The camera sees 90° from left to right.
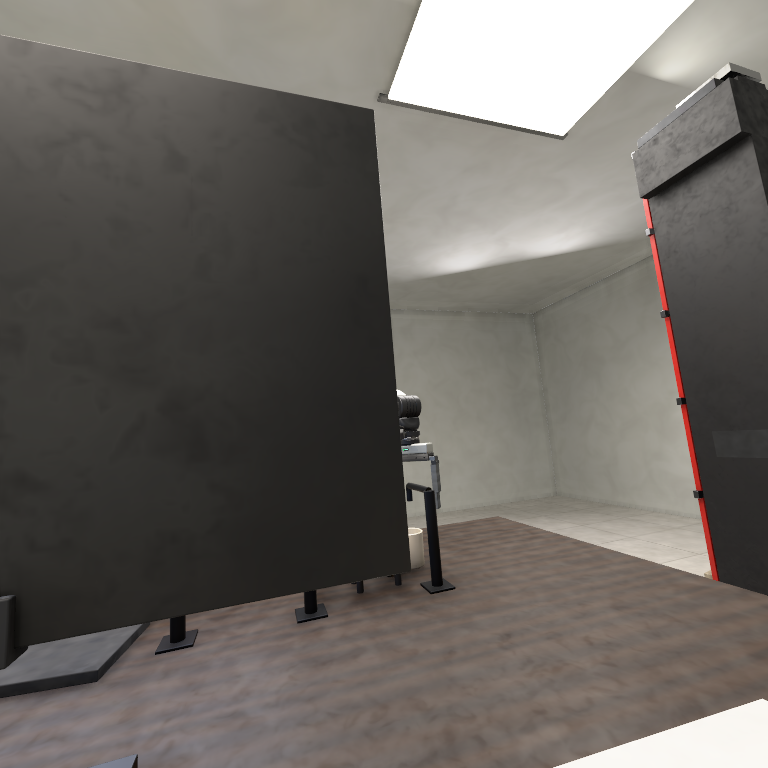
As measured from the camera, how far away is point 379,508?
39.5cm

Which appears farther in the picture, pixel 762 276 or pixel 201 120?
pixel 762 276

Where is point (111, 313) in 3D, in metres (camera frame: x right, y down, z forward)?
(-0.249, -0.064, 0.348)

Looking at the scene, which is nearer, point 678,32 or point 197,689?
point 197,689

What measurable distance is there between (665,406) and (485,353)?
2.446m

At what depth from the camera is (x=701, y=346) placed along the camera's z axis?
1471mm

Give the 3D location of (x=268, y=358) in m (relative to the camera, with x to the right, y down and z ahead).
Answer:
(-0.116, -0.026, 0.384)

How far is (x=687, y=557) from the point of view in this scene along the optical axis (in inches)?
118.67

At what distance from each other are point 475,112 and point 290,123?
232.7cm

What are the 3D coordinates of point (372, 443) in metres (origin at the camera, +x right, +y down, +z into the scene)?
(-0.012, 0.063, 0.403)

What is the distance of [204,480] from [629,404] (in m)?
5.530

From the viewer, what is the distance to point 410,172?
9.059ft

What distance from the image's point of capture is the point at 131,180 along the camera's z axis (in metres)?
0.371

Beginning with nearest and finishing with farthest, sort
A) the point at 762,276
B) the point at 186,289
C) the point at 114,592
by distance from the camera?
the point at 114,592 → the point at 186,289 → the point at 762,276

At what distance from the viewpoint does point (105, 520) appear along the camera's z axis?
32.3cm

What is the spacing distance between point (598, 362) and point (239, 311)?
18.880 feet

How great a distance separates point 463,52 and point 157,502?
2407 millimetres

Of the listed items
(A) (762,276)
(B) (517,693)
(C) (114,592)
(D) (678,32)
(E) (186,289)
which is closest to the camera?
(C) (114,592)

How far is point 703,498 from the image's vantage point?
1.539 m

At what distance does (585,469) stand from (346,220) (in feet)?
19.781

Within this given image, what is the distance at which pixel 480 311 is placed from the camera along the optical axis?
241.11 inches

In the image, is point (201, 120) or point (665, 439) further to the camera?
point (665, 439)

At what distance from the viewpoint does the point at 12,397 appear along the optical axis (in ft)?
1.039
